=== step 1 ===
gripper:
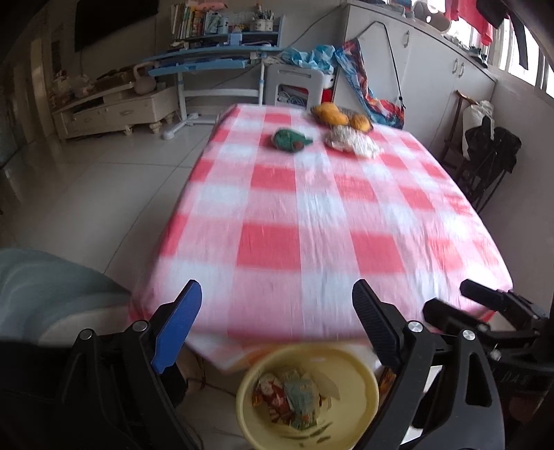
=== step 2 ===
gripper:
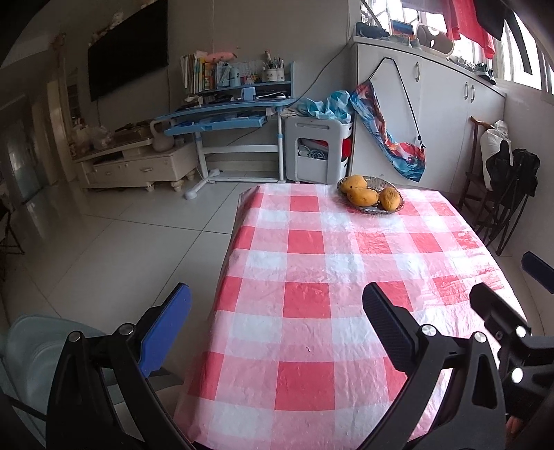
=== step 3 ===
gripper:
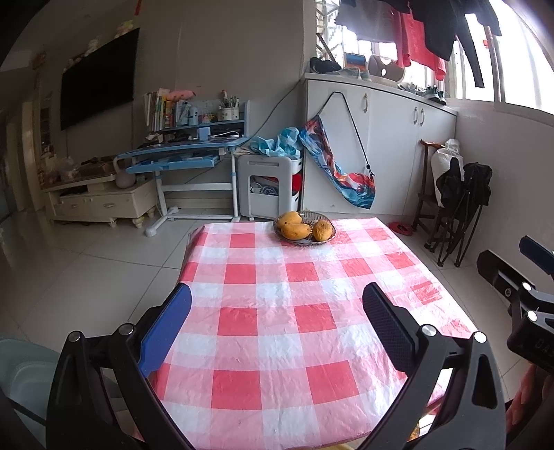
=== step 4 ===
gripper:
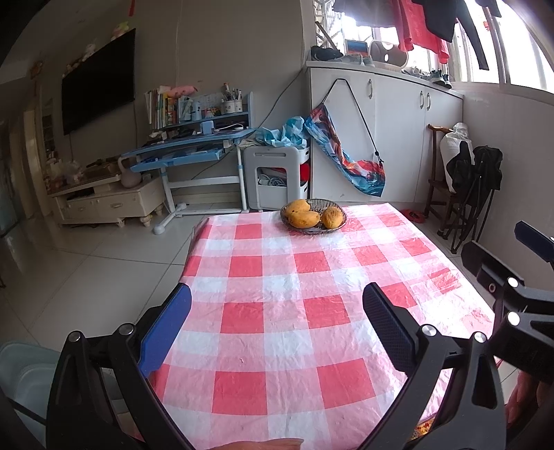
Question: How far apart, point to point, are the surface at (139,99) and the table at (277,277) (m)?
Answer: 1.808

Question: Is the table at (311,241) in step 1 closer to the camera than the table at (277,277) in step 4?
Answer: yep

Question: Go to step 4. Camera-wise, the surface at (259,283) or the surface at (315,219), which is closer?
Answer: surface at (259,283)

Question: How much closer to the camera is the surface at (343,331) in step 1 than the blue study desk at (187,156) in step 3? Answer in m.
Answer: 0.886

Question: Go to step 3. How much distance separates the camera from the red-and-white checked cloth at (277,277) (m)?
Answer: 0.375

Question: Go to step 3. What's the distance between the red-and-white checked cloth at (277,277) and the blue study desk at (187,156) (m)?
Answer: 0.934

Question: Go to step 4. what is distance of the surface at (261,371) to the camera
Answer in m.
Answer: 0.194

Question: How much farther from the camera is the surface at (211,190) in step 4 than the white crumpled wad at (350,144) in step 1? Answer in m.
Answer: 1.286

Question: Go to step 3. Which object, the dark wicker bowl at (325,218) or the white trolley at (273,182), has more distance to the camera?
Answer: white trolley

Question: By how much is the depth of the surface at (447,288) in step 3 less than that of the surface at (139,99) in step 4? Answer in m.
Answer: 0.402

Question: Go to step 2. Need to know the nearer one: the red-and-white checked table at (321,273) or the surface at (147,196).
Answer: red-and-white checked table at (321,273)

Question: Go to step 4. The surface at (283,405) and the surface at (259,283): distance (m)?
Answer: 0.191

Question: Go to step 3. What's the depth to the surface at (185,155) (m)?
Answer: 1.039

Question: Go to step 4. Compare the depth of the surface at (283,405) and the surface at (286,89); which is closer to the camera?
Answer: surface at (283,405)

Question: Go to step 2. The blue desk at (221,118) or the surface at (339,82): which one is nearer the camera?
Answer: blue desk at (221,118)

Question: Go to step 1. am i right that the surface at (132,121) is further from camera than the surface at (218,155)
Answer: yep

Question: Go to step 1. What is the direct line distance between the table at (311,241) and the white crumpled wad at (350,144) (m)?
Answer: 0.217

